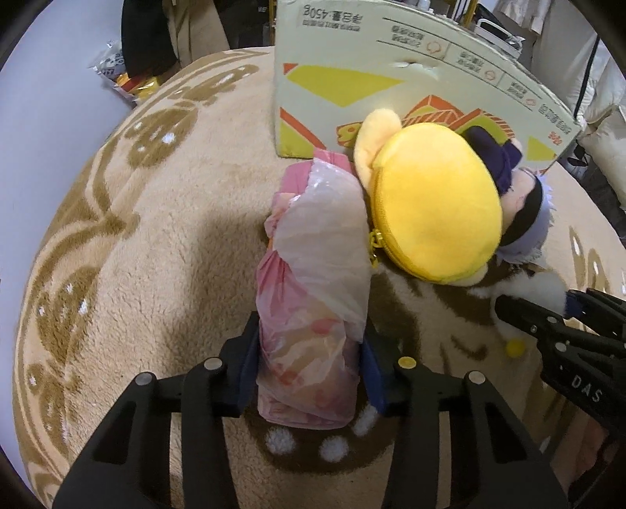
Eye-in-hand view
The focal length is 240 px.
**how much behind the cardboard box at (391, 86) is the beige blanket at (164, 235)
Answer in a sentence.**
The camera's distance to the beige blanket at (164, 235) is greater than its distance to the cardboard box at (391, 86) by 3.8 cm.

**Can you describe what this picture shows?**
A black gripper holds a pink and white plastic-wrapped packet over a fuzzy beige and brown surface, with a round yellow plush item, a doll-like toy and a printed cardboard box nearby.

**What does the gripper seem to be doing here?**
It seems to be gripping a pink plastic-wrapped packet, perhaps to pick it up or put it down.

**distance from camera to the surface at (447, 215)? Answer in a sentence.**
As far as I can tell, the surface at (447, 215) is 10.1 cm from the camera.

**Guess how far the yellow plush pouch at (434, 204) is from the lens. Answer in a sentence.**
Relative to the camera, the yellow plush pouch at (434, 204) sits at a depth of 10.1 cm.

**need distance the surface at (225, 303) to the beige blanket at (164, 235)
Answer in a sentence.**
The direct distance between the surface at (225, 303) and the beige blanket at (164, 235) works out to 6.3 cm.

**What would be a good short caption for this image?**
Gripper grasping a pink packet beside plush toys

